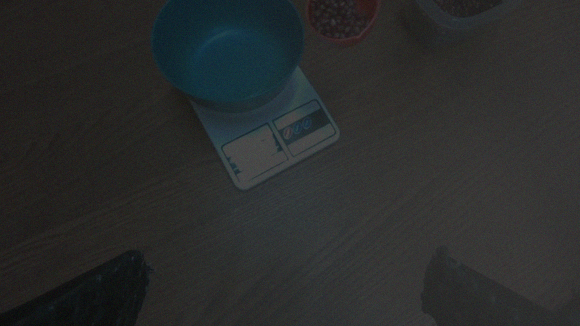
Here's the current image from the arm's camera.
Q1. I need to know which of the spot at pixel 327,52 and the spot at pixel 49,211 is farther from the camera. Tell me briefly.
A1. the spot at pixel 327,52

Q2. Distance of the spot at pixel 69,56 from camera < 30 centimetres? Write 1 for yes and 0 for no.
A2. 0

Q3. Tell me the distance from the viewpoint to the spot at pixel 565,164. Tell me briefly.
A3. Approximately 40.5 centimetres.

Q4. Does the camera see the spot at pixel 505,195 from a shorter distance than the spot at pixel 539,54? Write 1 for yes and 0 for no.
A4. 1

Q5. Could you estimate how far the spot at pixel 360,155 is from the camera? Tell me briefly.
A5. 39.5 centimetres.

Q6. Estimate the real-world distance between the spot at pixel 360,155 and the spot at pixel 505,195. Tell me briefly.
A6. Around 20.0 centimetres, point to point.

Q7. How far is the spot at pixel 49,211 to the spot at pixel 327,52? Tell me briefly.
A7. 42.5 centimetres or so.

